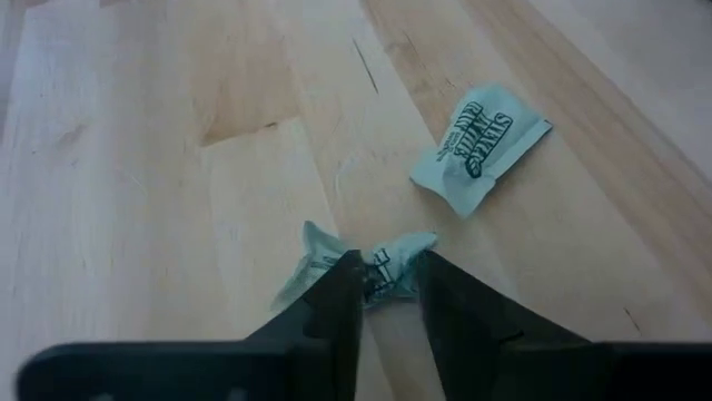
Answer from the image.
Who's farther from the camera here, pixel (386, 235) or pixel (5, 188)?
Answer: pixel (5, 188)
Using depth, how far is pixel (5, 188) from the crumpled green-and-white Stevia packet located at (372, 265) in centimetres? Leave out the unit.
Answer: 15.7
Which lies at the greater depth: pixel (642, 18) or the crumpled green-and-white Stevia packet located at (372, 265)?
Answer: pixel (642, 18)
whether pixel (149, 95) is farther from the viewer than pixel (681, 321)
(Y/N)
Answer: Y
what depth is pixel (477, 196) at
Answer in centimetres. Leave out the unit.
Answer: 11.7
